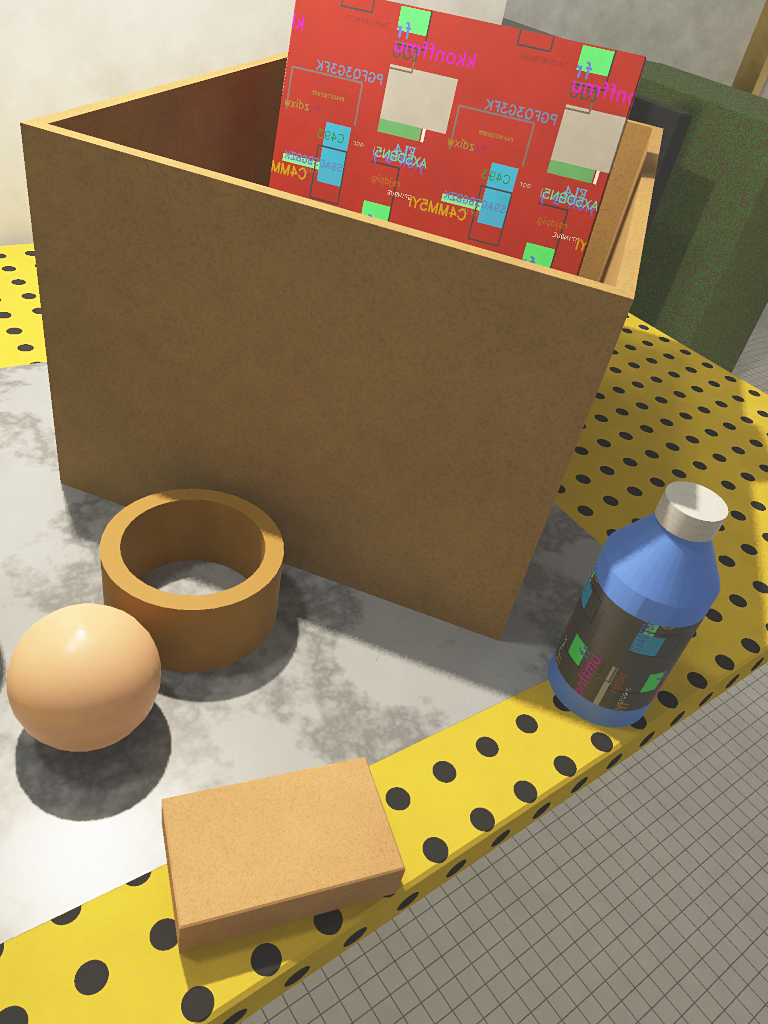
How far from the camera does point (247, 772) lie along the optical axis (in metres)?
0.375

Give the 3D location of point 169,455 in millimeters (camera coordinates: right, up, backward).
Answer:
(-128, 34, -467)

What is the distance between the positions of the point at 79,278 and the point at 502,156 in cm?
27.6

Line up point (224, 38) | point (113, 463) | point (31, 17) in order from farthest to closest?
1. point (224, 38)
2. point (31, 17)
3. point (113, 463)

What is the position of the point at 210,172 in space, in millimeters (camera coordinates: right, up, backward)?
(-81, 159, -366)

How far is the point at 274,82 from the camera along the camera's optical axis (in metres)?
0.597

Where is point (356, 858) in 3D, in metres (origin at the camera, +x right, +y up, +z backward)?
(-0.012, -0.145, -0.327)

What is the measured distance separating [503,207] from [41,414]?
35.5 centimetres

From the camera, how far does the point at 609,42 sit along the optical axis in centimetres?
254.9

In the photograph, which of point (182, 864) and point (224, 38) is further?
point (224, 38)

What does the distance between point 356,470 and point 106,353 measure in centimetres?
15.5

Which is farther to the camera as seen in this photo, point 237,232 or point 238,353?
point 238,353

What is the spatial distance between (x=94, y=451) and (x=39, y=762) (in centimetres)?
19.8

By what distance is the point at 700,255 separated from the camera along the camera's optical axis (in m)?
2.292

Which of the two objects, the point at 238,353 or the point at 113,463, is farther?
the point at 113,463

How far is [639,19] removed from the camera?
251.3cm

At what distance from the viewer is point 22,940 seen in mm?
304

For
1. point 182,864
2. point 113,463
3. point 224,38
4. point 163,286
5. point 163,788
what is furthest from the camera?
point 224,38

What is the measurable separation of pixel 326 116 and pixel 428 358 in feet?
0.814

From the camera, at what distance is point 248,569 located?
467 millimetres

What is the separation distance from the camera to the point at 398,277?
360mm

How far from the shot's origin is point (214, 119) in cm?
53.0

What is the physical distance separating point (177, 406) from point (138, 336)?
43mm
